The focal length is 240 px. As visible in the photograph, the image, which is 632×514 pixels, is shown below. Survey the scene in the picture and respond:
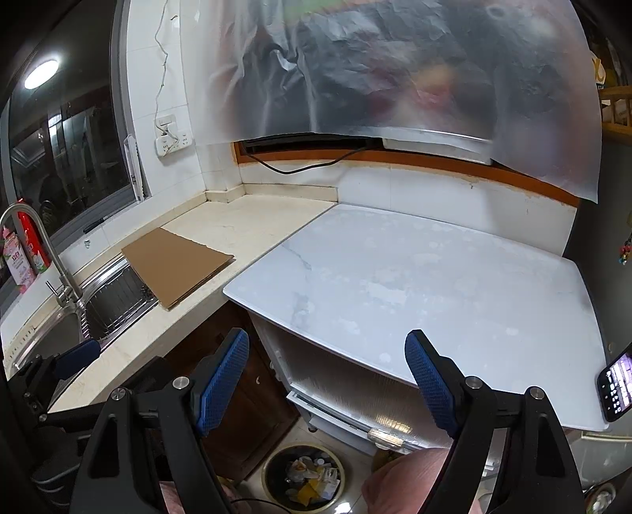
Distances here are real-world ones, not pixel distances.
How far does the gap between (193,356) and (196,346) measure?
0.022 m

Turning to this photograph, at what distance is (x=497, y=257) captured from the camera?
377 mm

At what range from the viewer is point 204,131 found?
694 millimetres

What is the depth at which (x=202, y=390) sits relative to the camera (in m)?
0.072

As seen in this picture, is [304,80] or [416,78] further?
[304,80]

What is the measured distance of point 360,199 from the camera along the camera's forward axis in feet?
1.992

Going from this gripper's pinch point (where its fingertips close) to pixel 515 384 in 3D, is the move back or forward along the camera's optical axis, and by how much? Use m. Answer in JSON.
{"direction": "forward", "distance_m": 0.062}

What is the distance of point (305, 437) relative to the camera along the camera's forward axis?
31.50 inches

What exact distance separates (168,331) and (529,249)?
0.717m

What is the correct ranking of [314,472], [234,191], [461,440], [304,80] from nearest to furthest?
[461,440] < [304,80] < [314,472] < [234,191]

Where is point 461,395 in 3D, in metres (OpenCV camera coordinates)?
(0.048, 0.044, 0.067)

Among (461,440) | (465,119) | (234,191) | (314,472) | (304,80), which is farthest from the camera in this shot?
(234,191)

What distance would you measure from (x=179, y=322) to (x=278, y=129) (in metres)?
0.511

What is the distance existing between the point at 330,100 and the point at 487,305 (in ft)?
1.656

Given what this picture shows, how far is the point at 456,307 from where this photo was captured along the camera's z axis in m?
0.305

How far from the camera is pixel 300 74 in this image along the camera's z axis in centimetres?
43.9

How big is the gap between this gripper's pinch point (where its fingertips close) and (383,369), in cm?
16.1

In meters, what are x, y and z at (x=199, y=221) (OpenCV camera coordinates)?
(-0.405, -0.156, 0.708)

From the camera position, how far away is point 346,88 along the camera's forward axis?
0.413 metres

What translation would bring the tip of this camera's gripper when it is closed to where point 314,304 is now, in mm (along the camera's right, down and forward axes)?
(-16, 15, 225)

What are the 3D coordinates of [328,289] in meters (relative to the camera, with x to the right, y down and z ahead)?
(0.006, 0.031, 0.375)

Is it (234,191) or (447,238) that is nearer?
(447,238)

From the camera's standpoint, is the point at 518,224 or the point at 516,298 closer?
the point at 516,298

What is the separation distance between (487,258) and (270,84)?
64.5 cm

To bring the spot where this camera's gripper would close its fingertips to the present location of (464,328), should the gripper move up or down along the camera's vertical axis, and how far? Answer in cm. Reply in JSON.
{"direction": "down", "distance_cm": 4.1}

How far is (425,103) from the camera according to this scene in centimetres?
35.2

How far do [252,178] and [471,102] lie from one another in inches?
28.44
